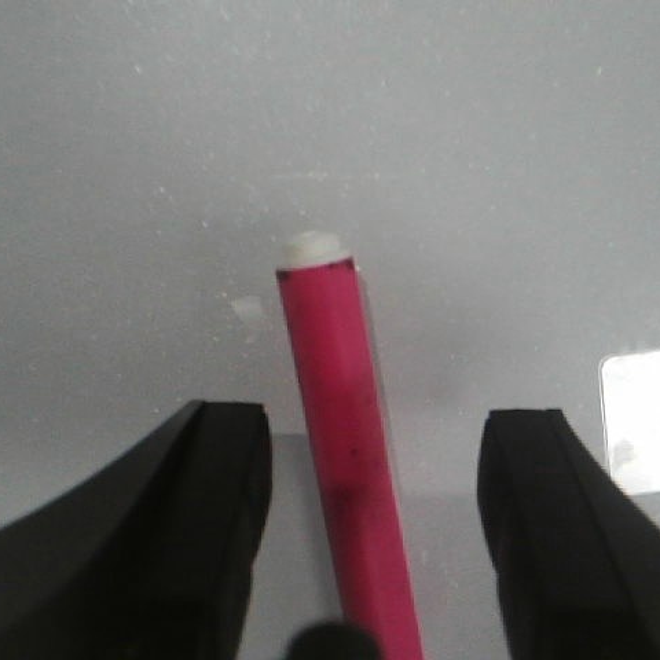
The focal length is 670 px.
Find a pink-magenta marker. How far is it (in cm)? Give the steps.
Location: (318, 278)
Edges: (313, 455), (384, 442)
Apparent span = √((384 − 313)² + (455 − 442)²) = 72 px
True span ≈ 1.4 cm
Distance from the camera = focal length × true span / apparent span = 670 × 1.4 / 72 = 13.0 cm
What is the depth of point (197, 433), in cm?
10.4
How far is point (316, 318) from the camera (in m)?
0.130
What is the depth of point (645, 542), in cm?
8.0
